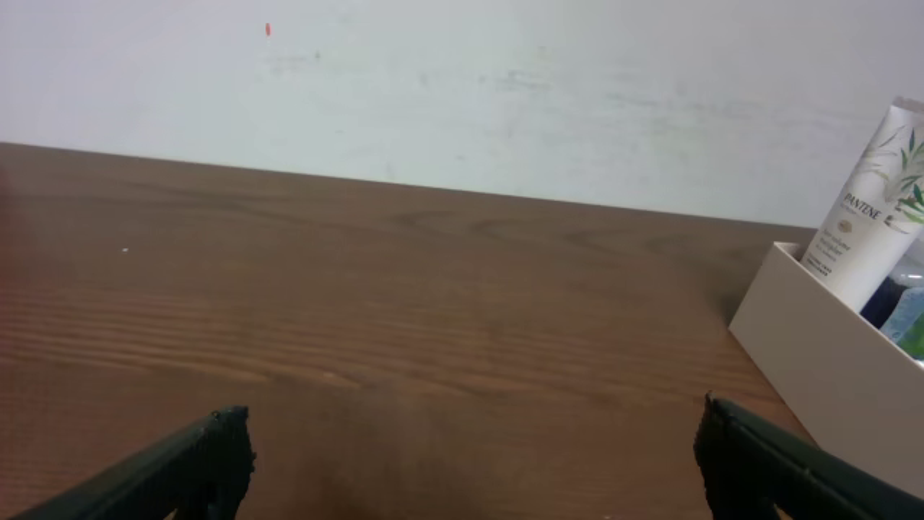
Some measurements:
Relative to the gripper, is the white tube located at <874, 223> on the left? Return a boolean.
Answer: false
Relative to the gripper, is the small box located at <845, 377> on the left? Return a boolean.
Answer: false
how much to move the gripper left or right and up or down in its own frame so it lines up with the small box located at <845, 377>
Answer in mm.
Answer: The alignment correction needed for the small box located at <845, 377> in the gripper frame is 247 mm to the right and 128 mm down.
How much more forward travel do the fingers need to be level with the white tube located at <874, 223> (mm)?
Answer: 219 mm from the fingertips.
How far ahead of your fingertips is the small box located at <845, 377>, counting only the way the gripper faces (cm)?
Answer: 16.7 cm from the fingertips.
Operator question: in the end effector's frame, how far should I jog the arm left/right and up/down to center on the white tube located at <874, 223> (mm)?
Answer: You'd move 272 mm to the right and 41 mm down.
